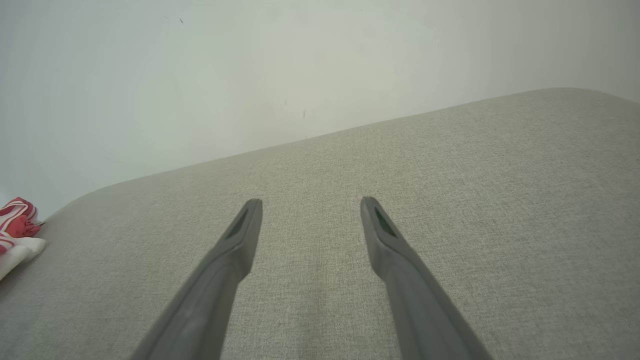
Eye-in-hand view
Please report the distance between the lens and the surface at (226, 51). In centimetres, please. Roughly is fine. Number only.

51

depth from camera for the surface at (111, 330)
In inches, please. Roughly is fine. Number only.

8

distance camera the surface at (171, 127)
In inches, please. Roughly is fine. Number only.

24

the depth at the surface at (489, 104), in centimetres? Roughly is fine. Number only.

36

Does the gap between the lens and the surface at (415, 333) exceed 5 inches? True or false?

false

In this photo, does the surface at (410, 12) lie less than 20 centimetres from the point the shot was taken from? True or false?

false

